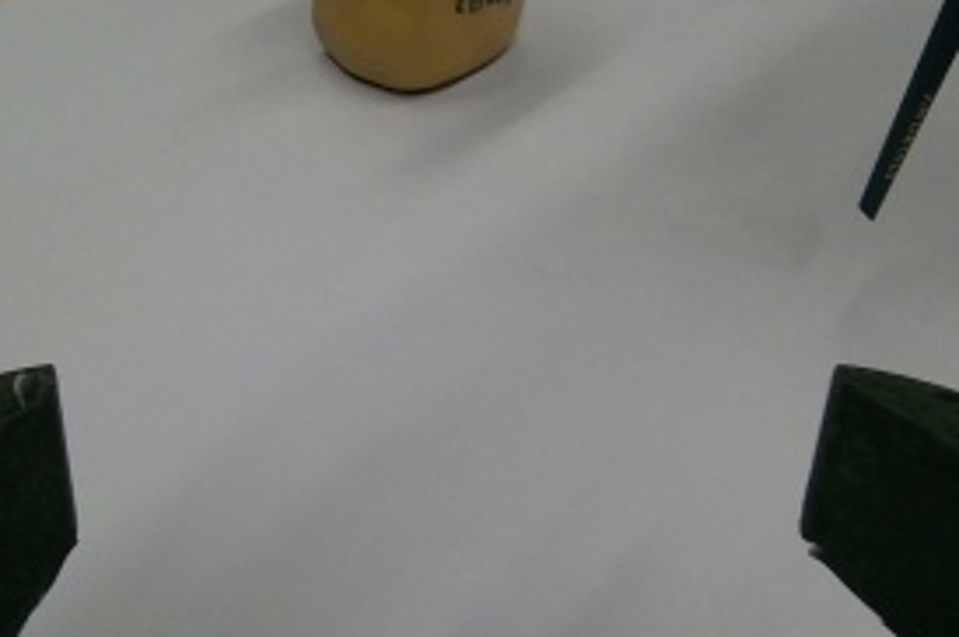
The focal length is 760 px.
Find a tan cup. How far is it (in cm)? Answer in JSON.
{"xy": [414, 29], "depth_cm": 26.5}
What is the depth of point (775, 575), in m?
0.170
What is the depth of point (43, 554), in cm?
8.5
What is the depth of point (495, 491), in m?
0.183
